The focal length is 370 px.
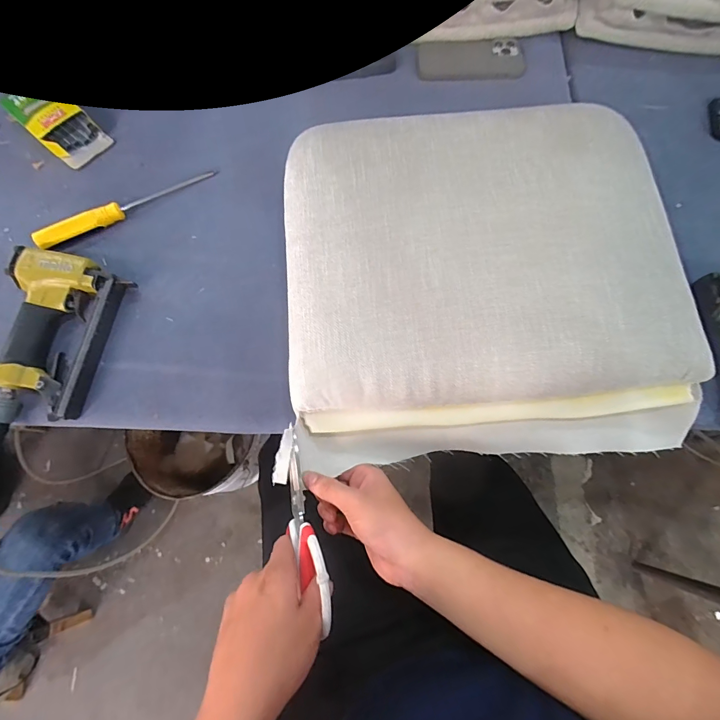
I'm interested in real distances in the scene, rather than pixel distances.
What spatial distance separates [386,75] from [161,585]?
1.371m

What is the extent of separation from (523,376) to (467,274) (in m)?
0.123

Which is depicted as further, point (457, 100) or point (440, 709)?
point (457, 100)

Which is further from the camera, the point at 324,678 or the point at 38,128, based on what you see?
the point at 38,128

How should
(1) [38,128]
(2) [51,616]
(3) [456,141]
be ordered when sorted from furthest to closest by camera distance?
(2) [51,616], (1) [38,128], (3) [456,141]

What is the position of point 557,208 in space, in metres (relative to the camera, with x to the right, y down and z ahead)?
(0.227, -0.174, 0.428)

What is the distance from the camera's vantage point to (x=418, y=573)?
1.103ft

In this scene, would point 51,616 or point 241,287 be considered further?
point 51,616

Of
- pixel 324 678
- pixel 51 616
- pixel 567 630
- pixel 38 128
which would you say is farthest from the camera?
pixel 51 616

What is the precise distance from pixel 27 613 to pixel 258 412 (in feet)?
2.458

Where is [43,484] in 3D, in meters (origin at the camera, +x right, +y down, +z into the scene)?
(-1.015, 0.399, 1.196)

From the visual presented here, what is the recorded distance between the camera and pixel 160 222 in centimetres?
52.7

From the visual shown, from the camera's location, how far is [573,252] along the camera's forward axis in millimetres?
410

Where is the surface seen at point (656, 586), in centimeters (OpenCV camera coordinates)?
(85.5, 65.2, 107.5)

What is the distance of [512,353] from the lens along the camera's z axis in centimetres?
38.1

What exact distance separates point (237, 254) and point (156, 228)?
0.132 meters

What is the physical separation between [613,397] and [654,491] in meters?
1.041

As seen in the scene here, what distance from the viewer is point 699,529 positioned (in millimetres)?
1132

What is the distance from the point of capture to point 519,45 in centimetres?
60.8

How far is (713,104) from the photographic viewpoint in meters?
0.576

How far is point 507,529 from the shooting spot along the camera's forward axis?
0.598 meters

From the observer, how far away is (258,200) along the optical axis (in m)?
0.522

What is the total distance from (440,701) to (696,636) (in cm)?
122.2
